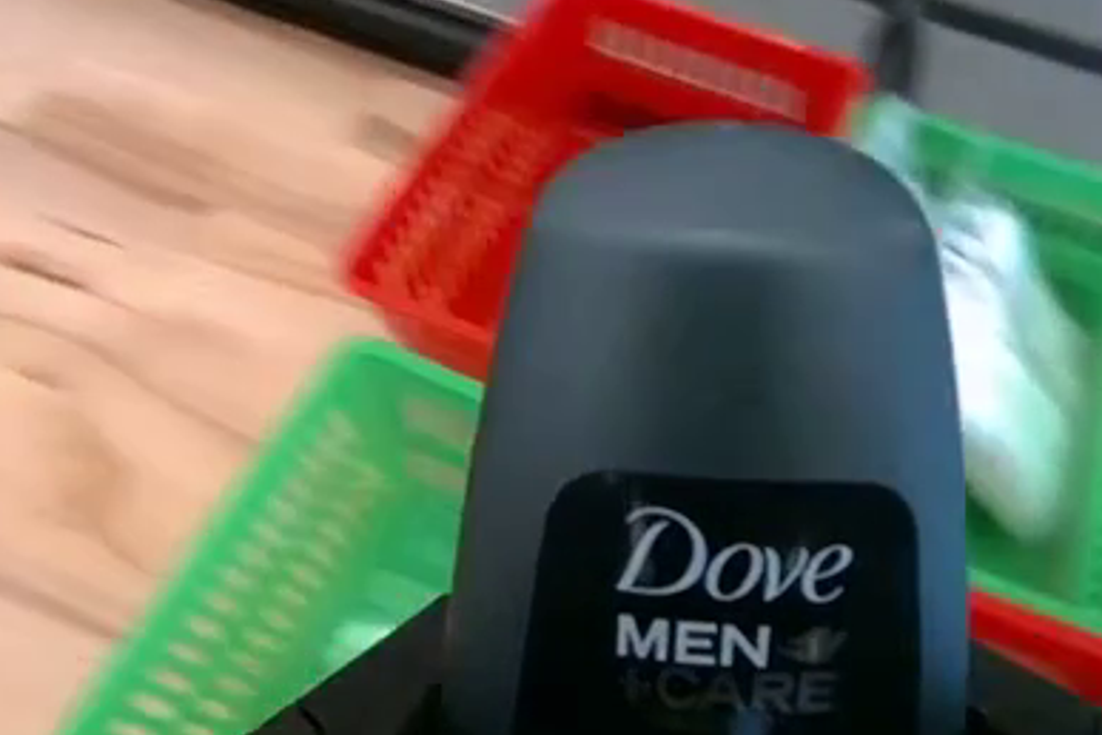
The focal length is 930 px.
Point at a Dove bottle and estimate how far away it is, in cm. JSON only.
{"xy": [701, 713], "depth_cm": 6.6}
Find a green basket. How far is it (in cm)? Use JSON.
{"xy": [314, 568], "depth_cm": 25.7}
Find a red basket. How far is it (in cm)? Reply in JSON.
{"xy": [619, 64], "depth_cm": 33.2}
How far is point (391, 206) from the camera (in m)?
0.264
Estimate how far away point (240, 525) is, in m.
0.223
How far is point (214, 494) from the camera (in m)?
0.285
